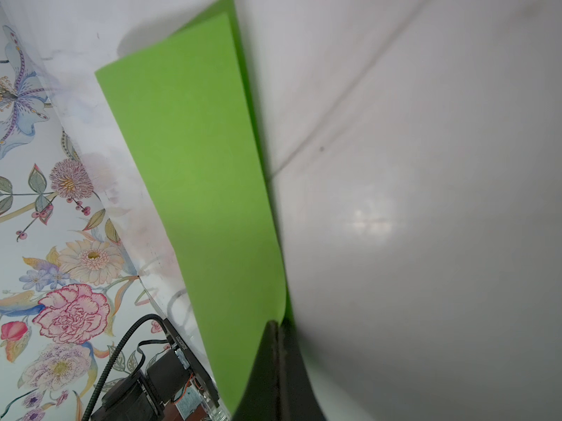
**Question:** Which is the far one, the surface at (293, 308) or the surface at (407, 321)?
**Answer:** The surface at (293, 308) is further.

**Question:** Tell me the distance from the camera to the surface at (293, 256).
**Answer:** It's roughly 7.3 centimetres from the lens.

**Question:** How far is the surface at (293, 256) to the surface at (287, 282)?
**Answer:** They're about 1.4 centimetres apart.

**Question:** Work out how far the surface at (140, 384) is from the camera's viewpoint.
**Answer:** Roughly 38.7 centimetres from the viewpoint.

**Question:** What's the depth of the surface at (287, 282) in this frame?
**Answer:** Its depth is about 8.2 centimetres.

